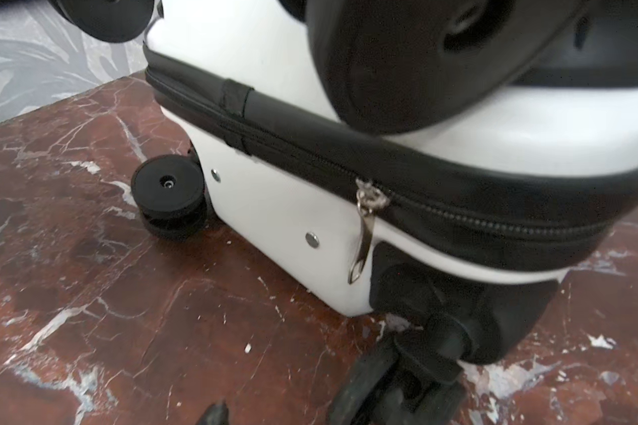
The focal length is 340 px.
Operator: If I crop a thin strip at a time from the left side, which of the black wheel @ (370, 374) or the black caster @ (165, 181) stays in the picture longer?
Robot: The black wheel.
Operator: If the black wheel were pushed straight away from the black caster, which way would it move from the camera's view, right or left?
Robot: Right.
